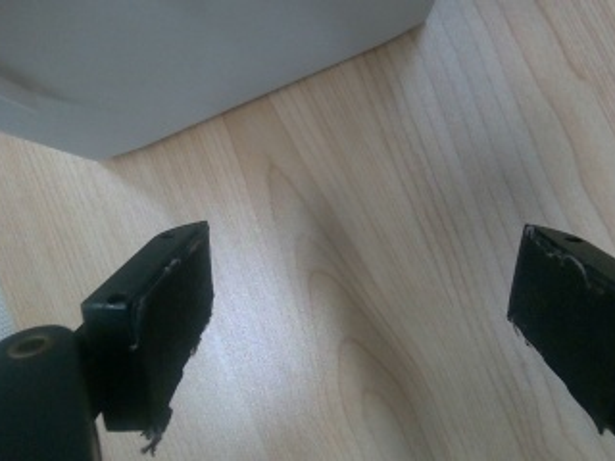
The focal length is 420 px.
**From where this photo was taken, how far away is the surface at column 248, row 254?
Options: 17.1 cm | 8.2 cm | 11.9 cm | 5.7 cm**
17.1 cm

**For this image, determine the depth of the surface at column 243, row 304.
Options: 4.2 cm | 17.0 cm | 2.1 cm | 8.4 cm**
17.0 cm

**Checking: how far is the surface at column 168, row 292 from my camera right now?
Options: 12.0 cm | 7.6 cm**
7.6 cm

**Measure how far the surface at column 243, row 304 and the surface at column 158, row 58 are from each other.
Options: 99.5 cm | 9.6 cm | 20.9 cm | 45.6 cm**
9.6 cm

